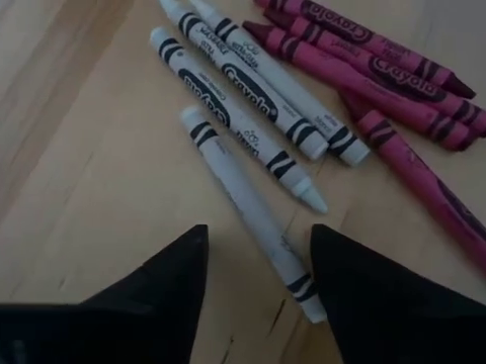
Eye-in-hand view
For the magenta crayon seen at 343,26 to come late in a sideways sweep across the picture, which side should the sweep start on, left or right? -> Left
Which direction would be a mistaken instruction for sliding from the silvery-grey crayon seen at 266,231 over to the magenta crayon seen at 343,26 in this image, left or right? -> Left
Would a hand coming straight in from the left edge of the frame pass the silvery crayon seen at 347,148's horizontal position before reaching the silvery-grey crayon seen at 266,231's? -> No
Rotating the picture 90 degrees counterclockwise, which would sit farther right, the silvery-grey crayon seen at 266,231 or the silvery crayon seen at 347,148? -> The silvery-grey crayon
